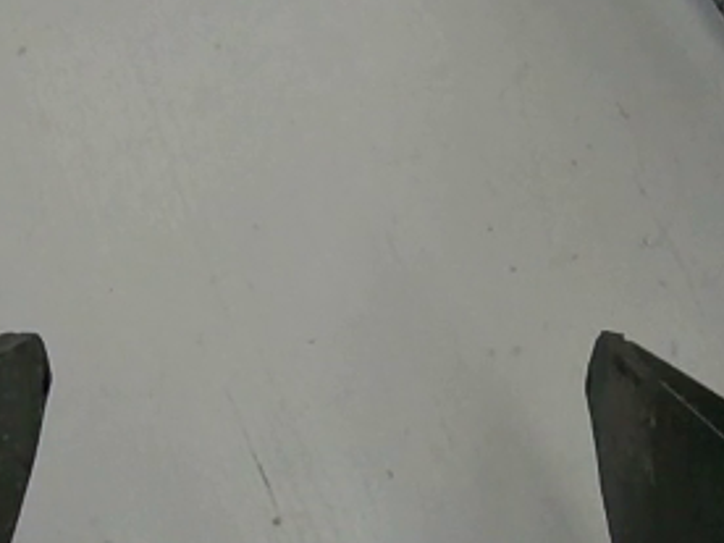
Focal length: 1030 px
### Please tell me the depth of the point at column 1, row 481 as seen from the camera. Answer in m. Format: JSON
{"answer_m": 0.136}

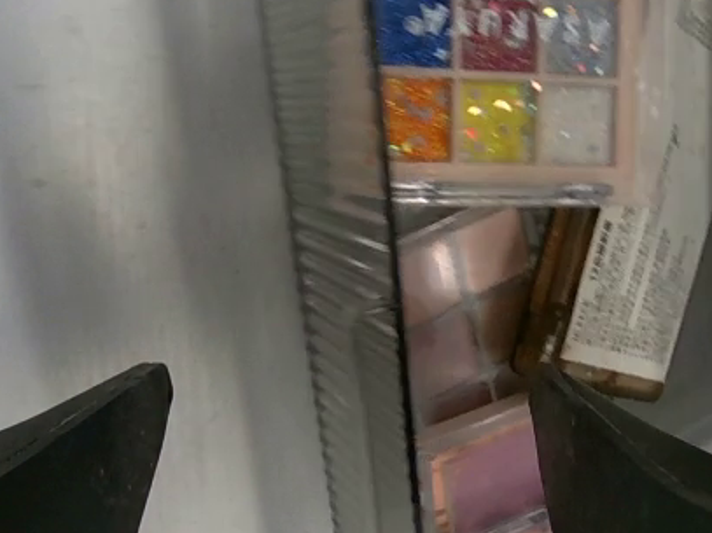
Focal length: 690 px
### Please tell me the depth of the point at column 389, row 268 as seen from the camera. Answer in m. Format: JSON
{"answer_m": 0.122}

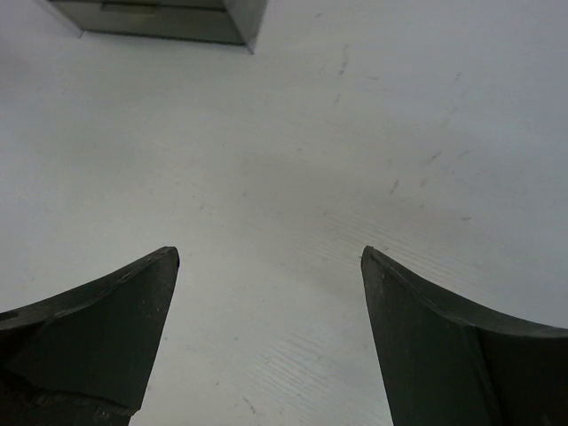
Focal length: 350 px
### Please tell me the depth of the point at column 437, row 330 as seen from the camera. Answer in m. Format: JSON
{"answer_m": 0.079}

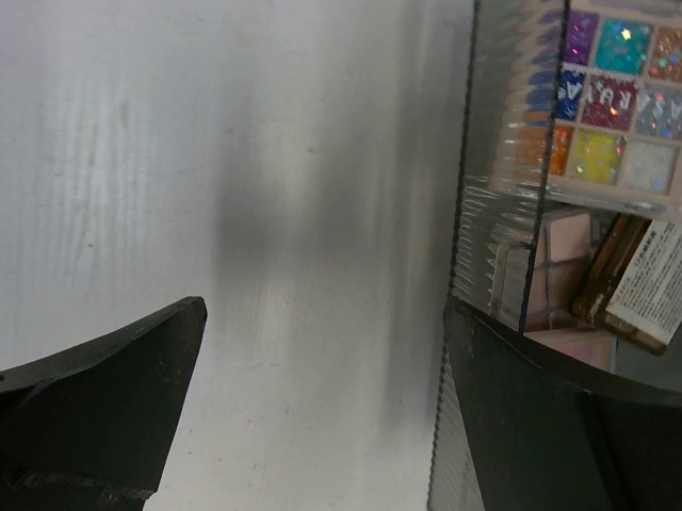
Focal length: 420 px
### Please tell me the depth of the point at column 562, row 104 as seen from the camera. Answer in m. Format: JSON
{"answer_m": 0.143}

